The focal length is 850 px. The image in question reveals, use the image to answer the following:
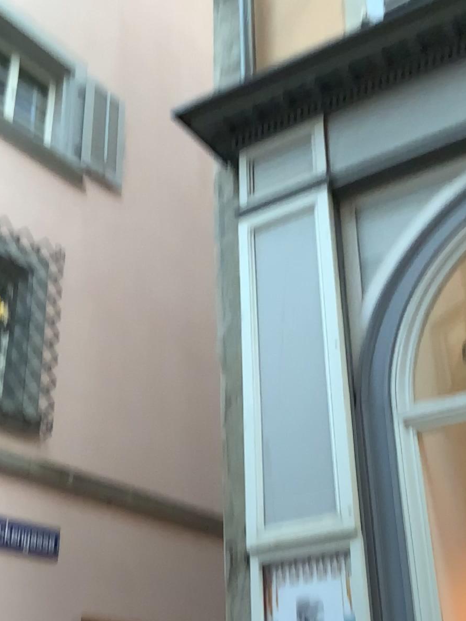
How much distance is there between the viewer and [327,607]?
10.6 ft

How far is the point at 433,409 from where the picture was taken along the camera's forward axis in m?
3.42

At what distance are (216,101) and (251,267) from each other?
0.95m

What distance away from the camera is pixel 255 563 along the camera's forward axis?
348cm

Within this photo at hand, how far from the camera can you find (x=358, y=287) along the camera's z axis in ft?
12.6

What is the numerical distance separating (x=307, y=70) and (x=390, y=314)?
1357 mm

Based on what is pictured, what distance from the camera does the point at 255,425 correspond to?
375 cm

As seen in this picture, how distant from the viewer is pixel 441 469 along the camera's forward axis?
3595 millimetres

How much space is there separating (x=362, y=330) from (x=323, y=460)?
2.01 ft

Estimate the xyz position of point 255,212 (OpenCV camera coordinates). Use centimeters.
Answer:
(12, -49, 430)

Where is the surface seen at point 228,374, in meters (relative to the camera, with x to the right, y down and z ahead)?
(-0.02, 0.31, 4.10)

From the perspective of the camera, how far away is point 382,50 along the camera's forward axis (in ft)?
13.4

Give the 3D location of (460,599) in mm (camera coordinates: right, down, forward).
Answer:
(923, 1166, 3346)

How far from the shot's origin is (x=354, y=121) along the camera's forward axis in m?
4.19

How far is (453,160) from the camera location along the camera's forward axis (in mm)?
3883
